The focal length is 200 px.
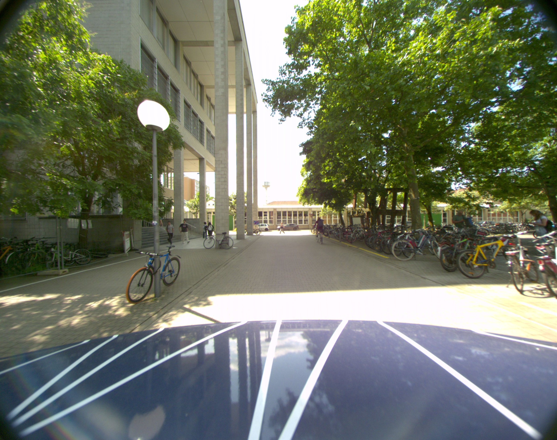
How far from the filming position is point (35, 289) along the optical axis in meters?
4.90

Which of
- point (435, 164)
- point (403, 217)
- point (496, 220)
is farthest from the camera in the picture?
point (496, 220)

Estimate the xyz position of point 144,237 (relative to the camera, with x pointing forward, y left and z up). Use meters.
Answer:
(14.02, 9.71, -1.10)

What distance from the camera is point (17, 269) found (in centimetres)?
591

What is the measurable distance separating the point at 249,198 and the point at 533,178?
3033 cm

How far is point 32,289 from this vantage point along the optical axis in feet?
16.2

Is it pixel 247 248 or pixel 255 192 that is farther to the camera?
pixel 255 192

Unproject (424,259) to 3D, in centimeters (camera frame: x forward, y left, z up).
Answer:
(765, -568, -146)

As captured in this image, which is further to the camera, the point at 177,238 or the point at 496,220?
the point at 496,220

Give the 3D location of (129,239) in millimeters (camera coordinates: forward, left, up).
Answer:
(11255, 8617, -980)

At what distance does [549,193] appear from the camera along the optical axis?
27.4 feet

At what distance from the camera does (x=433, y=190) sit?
13.8 m

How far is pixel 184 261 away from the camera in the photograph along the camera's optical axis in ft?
26.7

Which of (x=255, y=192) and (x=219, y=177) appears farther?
(x=255, y=192)

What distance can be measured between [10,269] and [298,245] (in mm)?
12217

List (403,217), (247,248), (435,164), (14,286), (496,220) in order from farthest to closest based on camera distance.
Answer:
(496,220), (403,217), (435,164), (247,248), (14,286)

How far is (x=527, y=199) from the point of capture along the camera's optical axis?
24.4 meters

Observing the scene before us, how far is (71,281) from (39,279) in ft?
3.65

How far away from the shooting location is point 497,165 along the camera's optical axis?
35.5ft

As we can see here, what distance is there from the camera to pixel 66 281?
5.59 meters

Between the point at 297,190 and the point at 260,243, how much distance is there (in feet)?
44.0

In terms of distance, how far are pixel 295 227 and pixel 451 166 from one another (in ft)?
89.7

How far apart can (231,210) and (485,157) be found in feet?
116
